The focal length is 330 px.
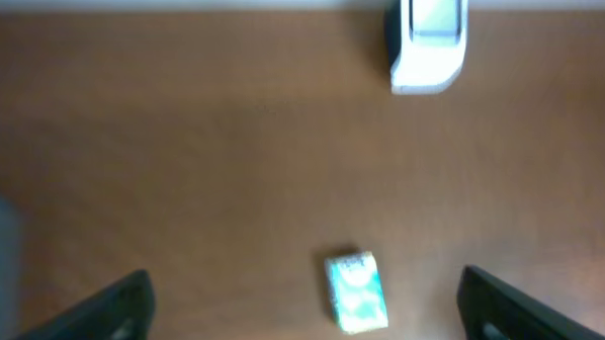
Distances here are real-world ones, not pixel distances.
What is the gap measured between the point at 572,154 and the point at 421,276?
30.8cm

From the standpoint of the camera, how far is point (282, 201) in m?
0.398

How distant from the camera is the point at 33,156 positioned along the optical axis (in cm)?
36.7

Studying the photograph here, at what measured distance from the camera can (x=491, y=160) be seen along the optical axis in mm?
454

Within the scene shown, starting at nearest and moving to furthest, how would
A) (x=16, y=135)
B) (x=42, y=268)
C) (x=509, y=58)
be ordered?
(x=42, y=268)
(x=16, y=135)
(x=509, y=58)

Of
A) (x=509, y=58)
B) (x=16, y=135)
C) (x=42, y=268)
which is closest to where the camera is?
(x=42, y=268)

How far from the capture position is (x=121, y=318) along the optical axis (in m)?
0.080

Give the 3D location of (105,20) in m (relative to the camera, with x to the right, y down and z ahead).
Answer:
(-0.246, -0.187, 0.412)

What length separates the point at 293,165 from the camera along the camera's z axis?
410mm

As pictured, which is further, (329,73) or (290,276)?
(329,73)

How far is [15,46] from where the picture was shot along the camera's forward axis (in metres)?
0.389

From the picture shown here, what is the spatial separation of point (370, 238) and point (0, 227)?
1.304 ft

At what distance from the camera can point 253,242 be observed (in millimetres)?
383

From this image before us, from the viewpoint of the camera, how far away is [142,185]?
1.240 feet

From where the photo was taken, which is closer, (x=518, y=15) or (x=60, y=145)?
(x=60, y=145)

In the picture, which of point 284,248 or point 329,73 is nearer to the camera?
point 284,248

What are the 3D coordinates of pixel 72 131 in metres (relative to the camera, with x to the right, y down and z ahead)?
(-0.264, -0.045, 0.379)

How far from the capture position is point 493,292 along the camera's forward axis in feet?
0.254

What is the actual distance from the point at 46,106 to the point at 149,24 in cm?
15.5

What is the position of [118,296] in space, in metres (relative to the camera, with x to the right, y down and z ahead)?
(-0.044, 0.031, 0.079)

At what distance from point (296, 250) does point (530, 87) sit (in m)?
0.432

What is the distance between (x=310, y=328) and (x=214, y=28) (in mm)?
391

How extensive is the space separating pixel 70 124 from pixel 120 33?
12.9 centimetres
